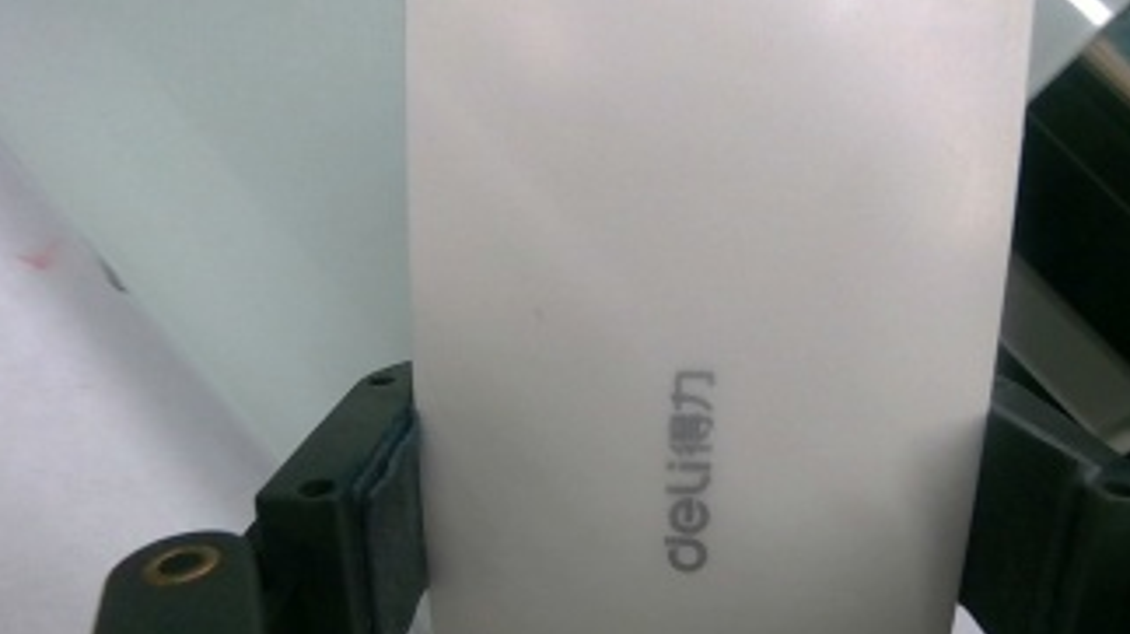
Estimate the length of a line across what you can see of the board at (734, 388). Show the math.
Actual size ~ 6.3 cm
Edges: (418, 388), (988, 388)
Size in pixels = 988 - 418 = 570 px
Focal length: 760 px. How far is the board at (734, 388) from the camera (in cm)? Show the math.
Distance from the camera = focal length * actual size / size in pixels = 760 * 6.3 / 570 = 8.4 cm
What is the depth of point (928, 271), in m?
0.080
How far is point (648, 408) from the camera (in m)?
0.084
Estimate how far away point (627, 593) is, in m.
0.089
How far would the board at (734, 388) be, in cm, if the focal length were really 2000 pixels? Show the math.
Distance from the camera = focal length * actual size / size in pixels = 2000 * 6.3 / 570 = 22.1 cm
